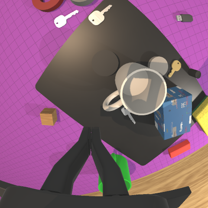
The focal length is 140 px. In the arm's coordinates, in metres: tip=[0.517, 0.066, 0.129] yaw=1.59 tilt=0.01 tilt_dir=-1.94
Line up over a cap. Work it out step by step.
Cap: at (158, 65)
Going straight down, the gripper lands at: (97, 89)
Gap right in the image ≈ 0.122 m
Gap up in the image ≈ 0.059 m
Image right, in the arm's axes = (cos(yaw), sin(yaw)) = (cos(1.59), sin(1.59)) = (-0.019, 1.000)
Image up, in the arm's axes = (-sin(yaw), cos(yaw)) = (-1.000, -0.019)
Move = gap right · image right + gap up · image up = 0.122 · (-0.019, 1.000) + 0.059 · (-1.000, -0.019) = (-0.061, 0.121) m
New position = tip + move = (0.517, 0.066) + (-0.061, 0.121) = (0.456, 0.187) m
Distance to move = √((-0.061)² + 0.121²) = 0.136 m
Lined up before the move (within 0.02 m)? 0.136 ≥ 0.02, so no
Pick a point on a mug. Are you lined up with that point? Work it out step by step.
Mug: at (138, 90)
Going straight down, the gripper lands at: (97, 89)
Gap right in the image ≈ 0.085 m
Gap up in the image ≈ 0.002 m
Image right, in the arm's axes = (cos(yaw), sin(yaw)) = (cos(1.59), sin(1.59)) = (-0.019, 1.000)
Image up, in the arm's axes = (-sin(yaw), cos(yaw)) = (-1.000, -0.019)
Move = gap right · image right + gap up · image up = 0.085 · (-0.019, 1.000) + 0.002 · (-1.000, -0.019) = (-0.004, 0.085) m
New position = tip + move = (0.517, 0.066) + (-0.004, 0.085) = (0.513, 0.151) m
Distance to move = √((-0.004)² + 0.085²) = 0.085 m
Lined up (within 0.02 m)? 0.085 ≥ 0.02, so no
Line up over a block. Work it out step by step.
Block: at (48, 116)
Going straight down, the gripper lands at: (97, 89)
Gap right in the image ≈ -0.105 m
Gap up in the image ≈ -0.052 m
Image right, in the arm's axes = (cos(yaw), sin(yaw)) = (cos(1.59), sin(1.59)) = (-0.019, 1.000)
Image up, in the arm's axes = (-sin(yaw), cos(yaw)) = (-1.000, -0.019)
Move = gap right · image right + gap up · image up = -0.105 · (-0.019, 1.000) + (-0.052) · (-1.000, -0.019) = (0.054, -0.104) m
New position = tip + move = (0.517, 0.066) + (0.054, -0.104) = (0.571, -0.038) m
Distance to move = √(0.054² + (-0.104)²) = 0.117 m
Lined up before the move (within 0.02 m)? 0.117 ≥ 0.02, so no
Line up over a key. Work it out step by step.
Key: at (127, 112)
Going straight down, the gripper lands at: (97, 89)
Gap right in the image ≈ 0.066 m
Gap up in the image ≈ -0.051 m
Image right, in the arm's axes = (cos(yaw), sin(yaw)) = (cos(1.59), sin(1.59)) = (-0.019, 1.000)
Image up, in the arm's axes = (-sin(yaw), cos(yaw)) = (-1.000, -0.019)
Move = gap right · image right + gap up · image up = 0.066 · (-0.019, 1.000) + (-0.051) · (-1.000, -0.019) = (0.050, 0.067) m
New position = tip + move = (0.517, 0.066) + (0.050, 0.067) = (0.567, 0.133) m
Distance to move = √(0.050² + 0.067²) = 0.084 m
Lined up before the move (within 0.02 m)? 0.084 ≥ 0.02, so no
